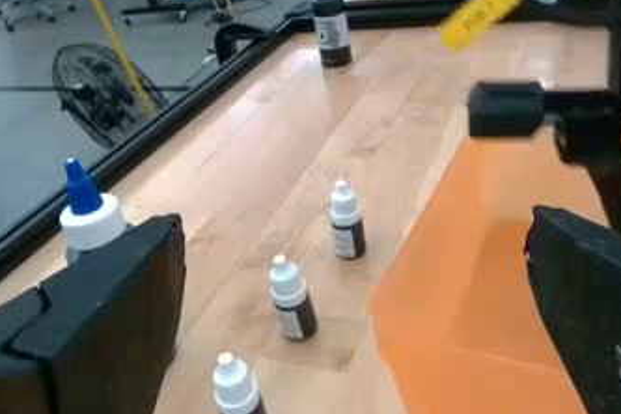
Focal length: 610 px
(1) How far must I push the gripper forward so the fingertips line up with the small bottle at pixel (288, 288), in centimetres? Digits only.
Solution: 15.6
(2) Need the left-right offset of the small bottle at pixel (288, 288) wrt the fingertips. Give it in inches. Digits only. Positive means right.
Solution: -0.6
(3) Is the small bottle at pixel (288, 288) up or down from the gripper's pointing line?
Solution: down
